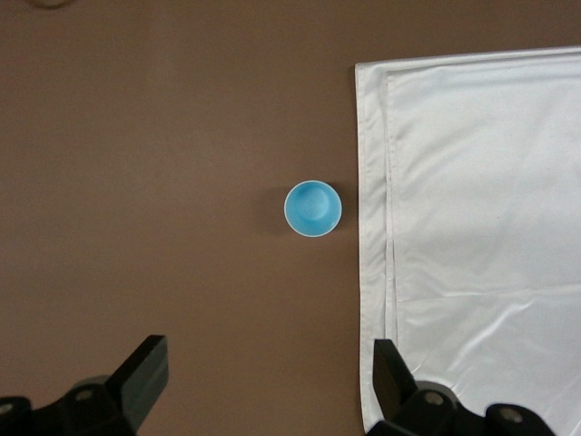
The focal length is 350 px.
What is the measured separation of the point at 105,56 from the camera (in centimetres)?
54.3

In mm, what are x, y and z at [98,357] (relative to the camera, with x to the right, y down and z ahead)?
(-337, 235, 604)

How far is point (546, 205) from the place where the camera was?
533mm

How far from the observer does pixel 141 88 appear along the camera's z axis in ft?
1.792

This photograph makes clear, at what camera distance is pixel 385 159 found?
0.539 meters

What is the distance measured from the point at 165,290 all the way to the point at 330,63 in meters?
0.447

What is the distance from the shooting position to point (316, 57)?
527 millimetres

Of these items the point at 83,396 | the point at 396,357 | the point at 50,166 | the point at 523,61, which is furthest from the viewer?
the point at 50,166

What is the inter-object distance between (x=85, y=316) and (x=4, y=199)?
9.29 inches

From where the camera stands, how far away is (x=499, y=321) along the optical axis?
559mm

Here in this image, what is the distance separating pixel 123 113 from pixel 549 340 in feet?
2.522

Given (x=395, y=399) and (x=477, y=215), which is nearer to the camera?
(x=395, y=399)

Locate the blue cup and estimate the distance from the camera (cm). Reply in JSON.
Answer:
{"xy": [313, 208], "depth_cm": 54.3}

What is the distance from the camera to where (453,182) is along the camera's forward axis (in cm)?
53.7

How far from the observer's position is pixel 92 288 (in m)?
0.589

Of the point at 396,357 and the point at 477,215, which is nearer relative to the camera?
the point at 396,357

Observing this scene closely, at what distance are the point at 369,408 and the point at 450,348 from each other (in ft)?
0.554

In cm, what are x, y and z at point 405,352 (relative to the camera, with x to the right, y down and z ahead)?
(18.3, 21.4, 57.3)

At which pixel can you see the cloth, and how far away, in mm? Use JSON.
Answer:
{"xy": [482, 227], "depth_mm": 542}
